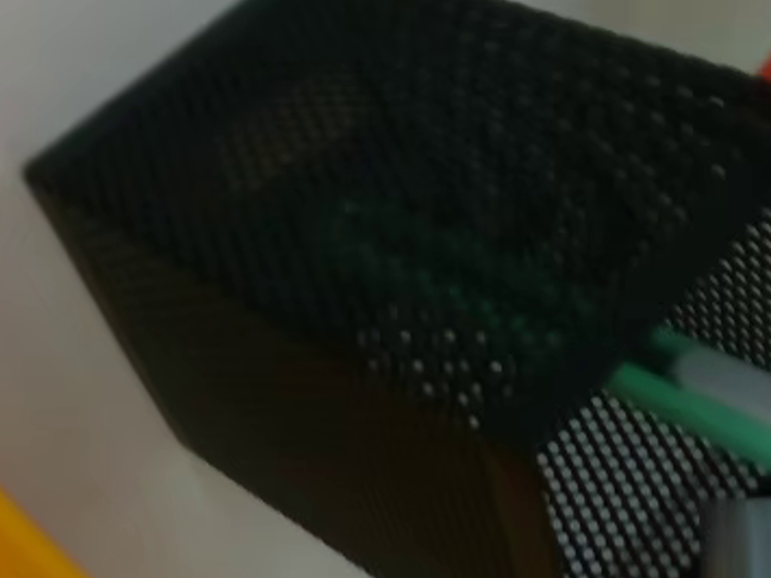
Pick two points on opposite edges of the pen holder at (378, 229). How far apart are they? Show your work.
Actual size ≈ 9.9 cm
Edges: (282, 511), (614, 38)
Apparent size = √((614 - 282)² + (511 - 38)²) = 578 px
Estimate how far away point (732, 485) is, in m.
0.22
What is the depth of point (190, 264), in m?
0.19
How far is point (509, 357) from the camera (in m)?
0.16
